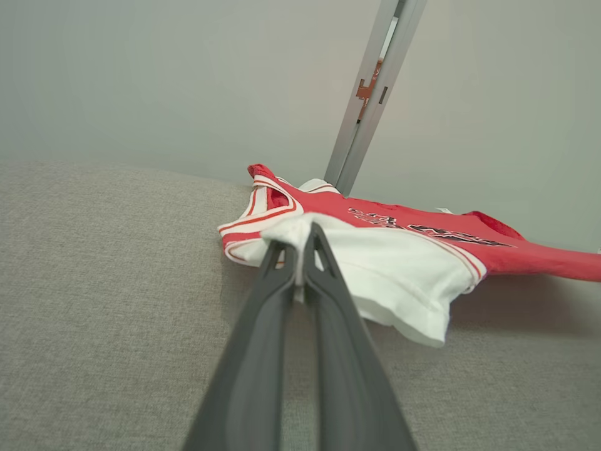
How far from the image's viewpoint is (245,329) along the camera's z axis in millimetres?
64

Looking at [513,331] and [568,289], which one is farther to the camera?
[568,289]

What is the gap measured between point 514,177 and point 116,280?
0.882 metres

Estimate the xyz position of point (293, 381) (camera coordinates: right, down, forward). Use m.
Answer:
(-0.004, 0.094, 0.186)

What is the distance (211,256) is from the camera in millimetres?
254

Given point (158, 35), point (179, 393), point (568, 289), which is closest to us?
point (179, 393)

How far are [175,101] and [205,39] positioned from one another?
0.132 m

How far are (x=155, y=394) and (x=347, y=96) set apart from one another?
60.9 cm

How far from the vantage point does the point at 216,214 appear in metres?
0.308

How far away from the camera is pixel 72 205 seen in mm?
267

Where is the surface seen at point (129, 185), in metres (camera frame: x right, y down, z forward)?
(-0.185, -0.043, 0.320)

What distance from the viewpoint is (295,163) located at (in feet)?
2.262

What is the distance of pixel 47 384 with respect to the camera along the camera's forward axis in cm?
14.9

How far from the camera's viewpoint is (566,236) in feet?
2.938

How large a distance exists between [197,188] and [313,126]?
1.223 feet

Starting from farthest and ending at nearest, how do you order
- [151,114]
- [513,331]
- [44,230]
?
[151,114]
[513,331]
[44,230]

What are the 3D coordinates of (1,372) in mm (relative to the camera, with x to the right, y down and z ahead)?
(-155, 77, 146)

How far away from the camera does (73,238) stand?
0.231m

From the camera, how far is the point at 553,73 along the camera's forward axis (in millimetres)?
633

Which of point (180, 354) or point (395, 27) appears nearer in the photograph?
point (180, 354)

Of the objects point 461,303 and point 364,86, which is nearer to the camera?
point 461,303

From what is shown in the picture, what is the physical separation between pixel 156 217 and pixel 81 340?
0.436 feet

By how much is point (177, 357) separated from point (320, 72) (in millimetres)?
573
